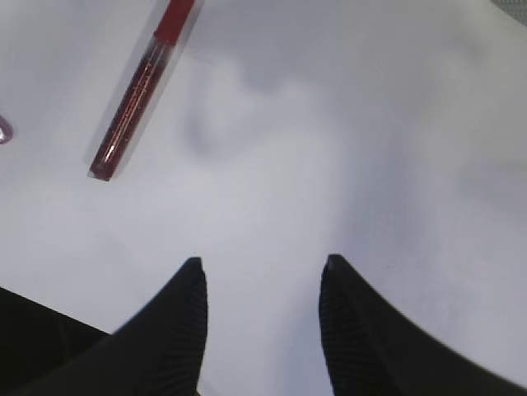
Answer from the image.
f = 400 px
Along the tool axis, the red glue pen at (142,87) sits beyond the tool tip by 15 cm.
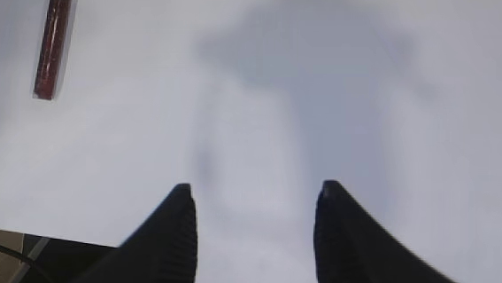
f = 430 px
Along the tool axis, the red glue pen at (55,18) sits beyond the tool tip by 25 cm.
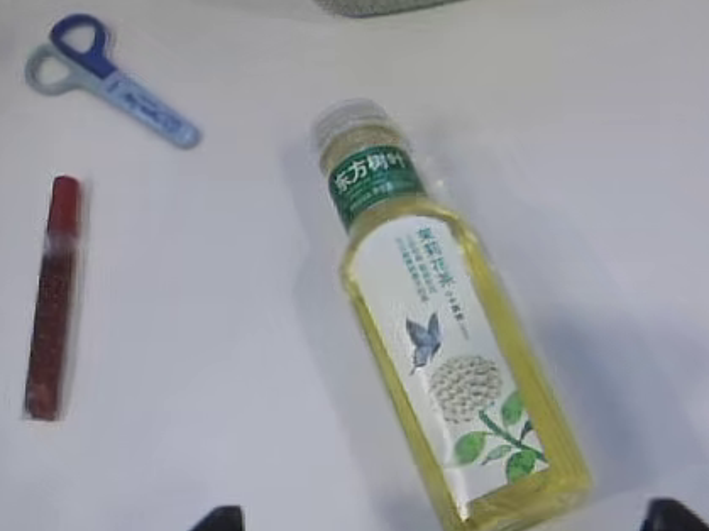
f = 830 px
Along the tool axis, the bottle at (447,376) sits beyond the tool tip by 18 cm.
